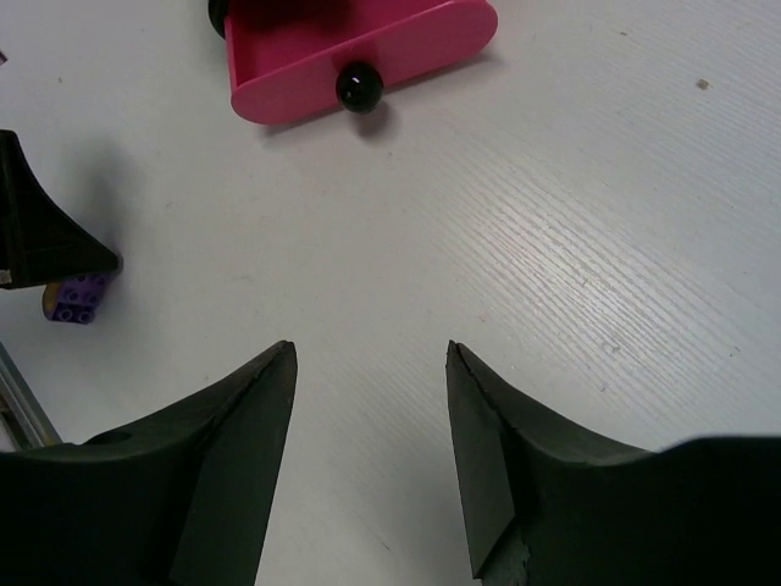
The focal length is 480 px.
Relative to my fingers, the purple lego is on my left.
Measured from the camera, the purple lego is 37.0 cm away.
